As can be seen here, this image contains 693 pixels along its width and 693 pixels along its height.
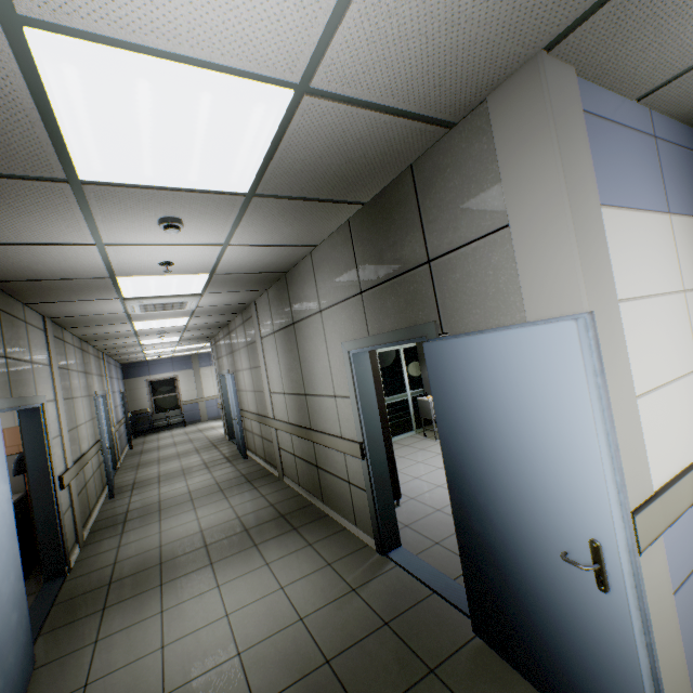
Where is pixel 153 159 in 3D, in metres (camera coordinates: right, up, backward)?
(-1.06, 1.02, -1.90)

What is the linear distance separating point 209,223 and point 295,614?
3.30m

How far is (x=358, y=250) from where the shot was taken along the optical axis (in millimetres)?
3160

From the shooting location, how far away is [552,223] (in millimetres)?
1646

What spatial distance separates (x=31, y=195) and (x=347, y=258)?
228 centimetres

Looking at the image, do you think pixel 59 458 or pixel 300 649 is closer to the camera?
pixel 300 649

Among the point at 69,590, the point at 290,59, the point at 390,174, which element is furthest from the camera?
the point at 69,590

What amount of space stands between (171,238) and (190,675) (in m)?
3.32

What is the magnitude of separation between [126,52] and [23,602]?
383 cm

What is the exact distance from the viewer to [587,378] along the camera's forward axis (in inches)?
57.1

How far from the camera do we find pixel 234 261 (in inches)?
152

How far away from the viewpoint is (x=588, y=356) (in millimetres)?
1465

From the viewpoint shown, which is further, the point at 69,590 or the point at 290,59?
the point at 69,590

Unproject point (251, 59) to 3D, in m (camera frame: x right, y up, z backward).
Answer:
(-0.38, 1.15, -1.38)

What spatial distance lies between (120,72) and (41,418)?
4.42 meters

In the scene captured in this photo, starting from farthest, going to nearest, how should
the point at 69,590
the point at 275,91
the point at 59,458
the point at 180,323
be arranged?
the point at 180,323
the point at 59,458
the point at 69,590
the point at 275,91

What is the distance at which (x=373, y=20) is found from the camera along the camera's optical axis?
4.29ft

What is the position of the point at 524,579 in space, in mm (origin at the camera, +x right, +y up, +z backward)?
(981, -1286, -1909)

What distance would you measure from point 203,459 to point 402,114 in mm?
9114

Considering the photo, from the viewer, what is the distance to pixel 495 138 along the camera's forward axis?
1.84 meters

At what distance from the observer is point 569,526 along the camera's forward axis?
162 centimetres

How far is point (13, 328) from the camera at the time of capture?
3729 millimetres

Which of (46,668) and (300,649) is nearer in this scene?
(300,649)
